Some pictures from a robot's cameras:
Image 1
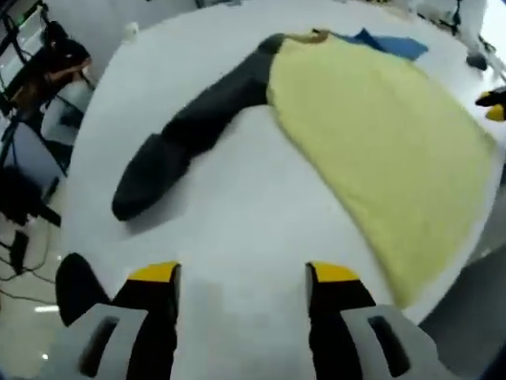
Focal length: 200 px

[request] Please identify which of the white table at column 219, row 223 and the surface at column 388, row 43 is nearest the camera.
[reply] The white table at column 219, row 223
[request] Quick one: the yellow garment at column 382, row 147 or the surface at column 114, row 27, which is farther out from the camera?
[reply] The surface at column 114, row 27
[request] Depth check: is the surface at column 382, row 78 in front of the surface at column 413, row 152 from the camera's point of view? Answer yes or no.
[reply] No
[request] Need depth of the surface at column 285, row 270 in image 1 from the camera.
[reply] ~14.4cm
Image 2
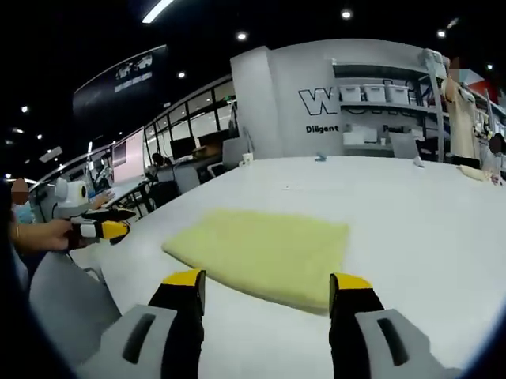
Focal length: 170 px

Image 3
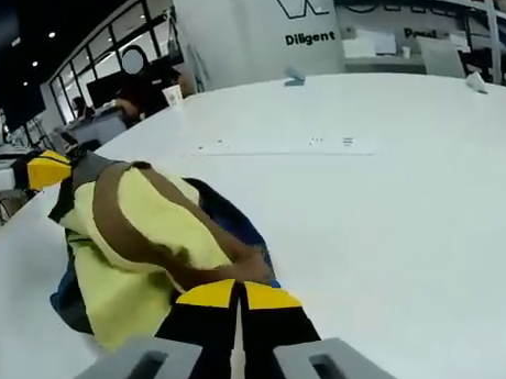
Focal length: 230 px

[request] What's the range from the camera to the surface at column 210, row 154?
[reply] ~35.6cm
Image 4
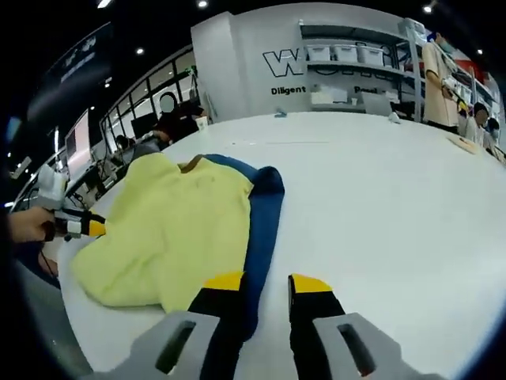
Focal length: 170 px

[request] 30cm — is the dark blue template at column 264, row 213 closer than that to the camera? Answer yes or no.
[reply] Yes
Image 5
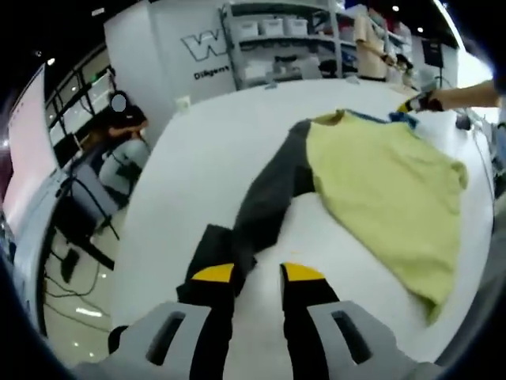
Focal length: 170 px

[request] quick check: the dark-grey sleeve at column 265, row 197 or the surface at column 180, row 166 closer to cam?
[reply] The dark-grey sleeve at column 265, row 197
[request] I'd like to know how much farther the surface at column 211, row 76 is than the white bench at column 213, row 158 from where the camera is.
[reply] ~167.7cm
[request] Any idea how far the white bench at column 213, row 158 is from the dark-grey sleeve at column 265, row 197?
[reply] ~18.8cm
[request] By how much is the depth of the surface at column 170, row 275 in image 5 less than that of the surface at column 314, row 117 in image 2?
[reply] 221.5cm
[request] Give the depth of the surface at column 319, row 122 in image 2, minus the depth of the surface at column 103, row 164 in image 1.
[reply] 217.2cm
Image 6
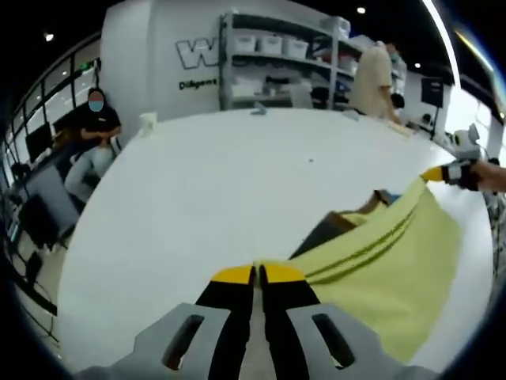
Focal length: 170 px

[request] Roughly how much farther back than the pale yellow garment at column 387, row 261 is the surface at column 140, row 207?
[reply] ~9.6cm
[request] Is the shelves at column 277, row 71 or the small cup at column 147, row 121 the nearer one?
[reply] The small cup
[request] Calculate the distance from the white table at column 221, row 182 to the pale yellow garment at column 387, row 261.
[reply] ~26.1cm
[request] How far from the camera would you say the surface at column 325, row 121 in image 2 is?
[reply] ~233.8cm
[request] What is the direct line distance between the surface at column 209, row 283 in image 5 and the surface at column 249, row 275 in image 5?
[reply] ~8.4cm
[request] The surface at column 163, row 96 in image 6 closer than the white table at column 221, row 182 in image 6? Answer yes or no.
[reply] No
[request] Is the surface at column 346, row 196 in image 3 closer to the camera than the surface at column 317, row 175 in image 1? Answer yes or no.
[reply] No
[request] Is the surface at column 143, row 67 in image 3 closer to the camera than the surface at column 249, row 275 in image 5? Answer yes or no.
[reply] No
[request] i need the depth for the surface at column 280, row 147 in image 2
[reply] ~260.6cm
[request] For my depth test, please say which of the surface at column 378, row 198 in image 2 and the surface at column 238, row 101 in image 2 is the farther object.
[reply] The surface at column 238, row 101 in image 2
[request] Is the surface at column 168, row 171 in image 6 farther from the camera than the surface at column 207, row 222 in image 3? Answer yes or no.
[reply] Yes
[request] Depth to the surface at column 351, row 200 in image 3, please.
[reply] ~20.1cm
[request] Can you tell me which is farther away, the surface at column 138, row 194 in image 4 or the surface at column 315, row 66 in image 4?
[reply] The surface at column 315, row 66 in image 4
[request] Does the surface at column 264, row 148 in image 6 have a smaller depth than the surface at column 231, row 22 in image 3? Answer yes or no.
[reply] Yes
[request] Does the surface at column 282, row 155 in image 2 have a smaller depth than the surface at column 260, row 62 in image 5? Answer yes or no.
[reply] No
